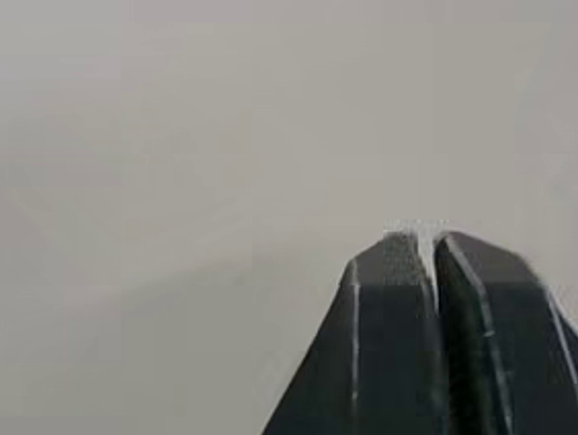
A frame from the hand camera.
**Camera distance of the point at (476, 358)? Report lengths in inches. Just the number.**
2.7

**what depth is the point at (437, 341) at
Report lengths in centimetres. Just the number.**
6.9

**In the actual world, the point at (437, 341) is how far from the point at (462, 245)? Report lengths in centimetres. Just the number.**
1.8

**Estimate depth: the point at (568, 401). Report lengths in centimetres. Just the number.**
6.1

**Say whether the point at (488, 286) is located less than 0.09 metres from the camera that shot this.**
yes

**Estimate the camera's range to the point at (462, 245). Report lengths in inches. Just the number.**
3.3

